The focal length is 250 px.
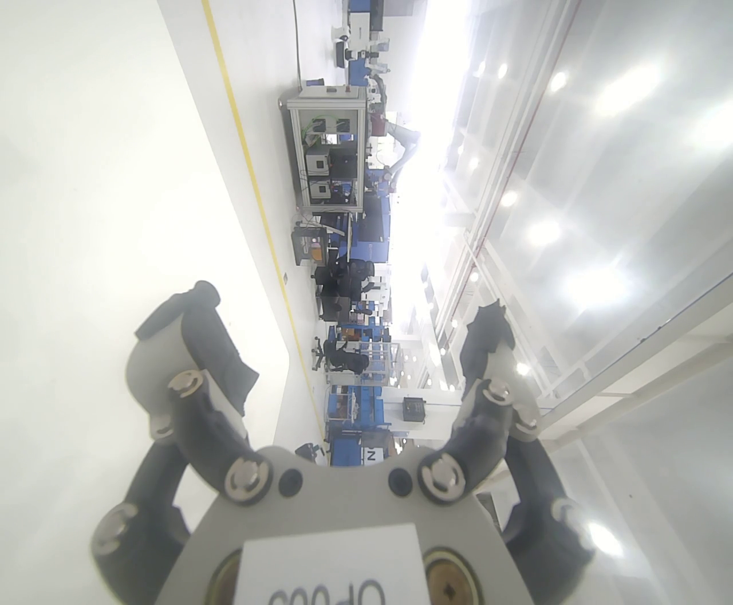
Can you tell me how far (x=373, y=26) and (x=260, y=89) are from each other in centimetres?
168.7

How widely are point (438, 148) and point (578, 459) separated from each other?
6609 millimetres

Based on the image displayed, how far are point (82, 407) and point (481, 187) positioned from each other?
6560 millimetres

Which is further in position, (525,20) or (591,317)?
(525,20)

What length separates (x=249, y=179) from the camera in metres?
2.04

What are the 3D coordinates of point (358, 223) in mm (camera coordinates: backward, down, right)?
(-3779, -1140, 84)

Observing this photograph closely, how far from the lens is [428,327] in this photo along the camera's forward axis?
22.059 ft

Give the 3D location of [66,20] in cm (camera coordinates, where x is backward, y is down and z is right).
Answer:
(-22.7, -25.0, -25.5)

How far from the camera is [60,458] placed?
229 mm

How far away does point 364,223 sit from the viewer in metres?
3.78

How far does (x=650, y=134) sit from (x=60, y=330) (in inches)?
188.42

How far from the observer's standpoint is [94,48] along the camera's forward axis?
252 mm

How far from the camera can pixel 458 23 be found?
4443 mm

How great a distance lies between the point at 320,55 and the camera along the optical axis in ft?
12.45

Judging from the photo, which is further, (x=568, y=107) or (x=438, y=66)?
(x=438, y=66)

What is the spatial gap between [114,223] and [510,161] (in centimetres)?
612.0

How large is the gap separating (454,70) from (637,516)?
7930 millimetres

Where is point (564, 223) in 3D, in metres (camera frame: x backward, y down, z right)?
(-3.901, -1.182, 3.243)

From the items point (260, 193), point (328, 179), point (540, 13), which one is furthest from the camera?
point (540, 13)

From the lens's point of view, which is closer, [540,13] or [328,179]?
[328,179]

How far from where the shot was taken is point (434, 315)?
22.763 ft

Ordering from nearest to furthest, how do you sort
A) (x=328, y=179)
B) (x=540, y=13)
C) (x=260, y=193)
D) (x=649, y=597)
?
(x=260, y=193)
(x=328, y=179)
(x=649, y=597)
(x=540, y=13)

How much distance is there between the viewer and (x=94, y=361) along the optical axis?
0.26 meters
